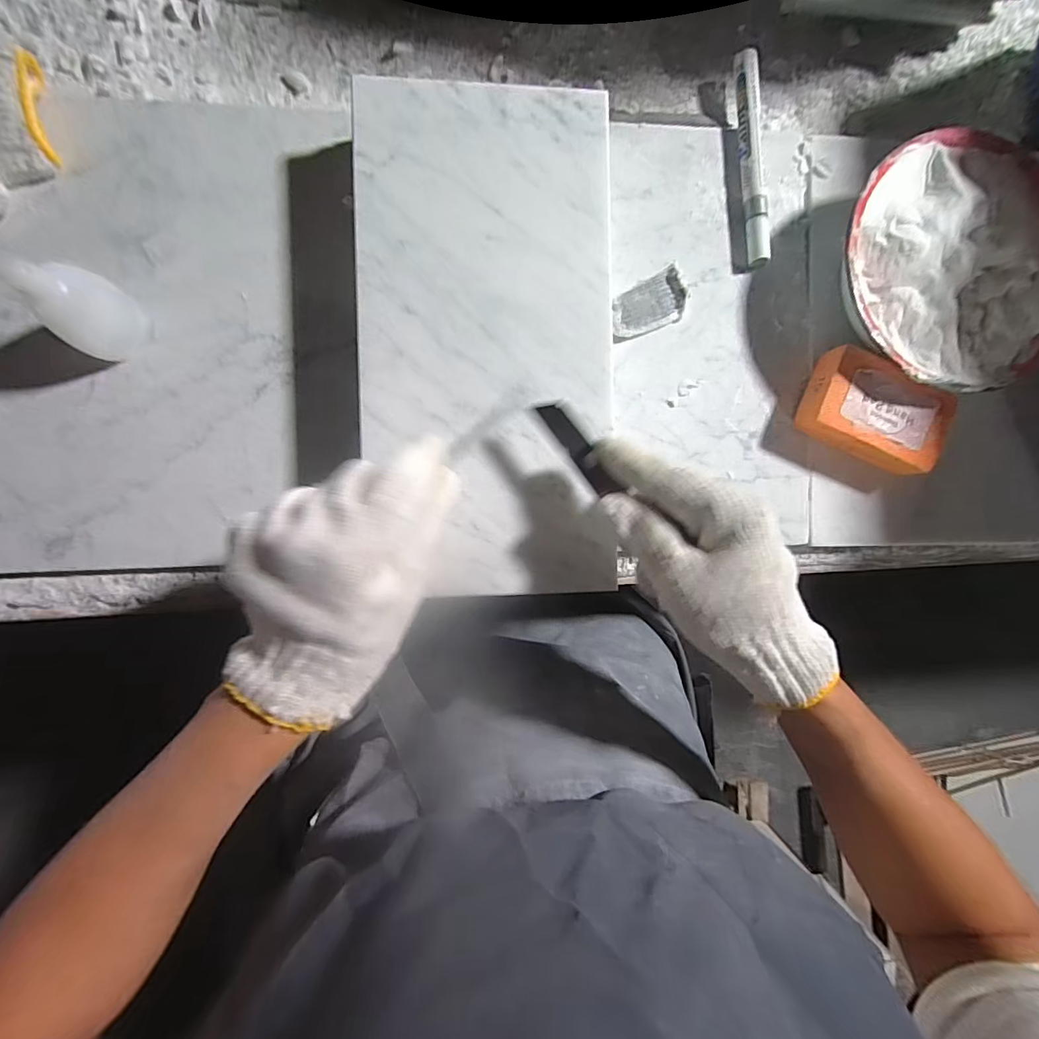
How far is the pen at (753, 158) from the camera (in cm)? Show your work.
Edge pixels: (745, 48), (759, 268)
Physical size parallel to the image plane ≈ 15.7 cm
Size in the image = sqrt((759 - 745)^2 + (268 - 48)^2) = 220 px
Focal length ≈ 490 px
Depth = focal length * physical size / size in the image = 490 * 15.7 / 220 = 35.0 cm
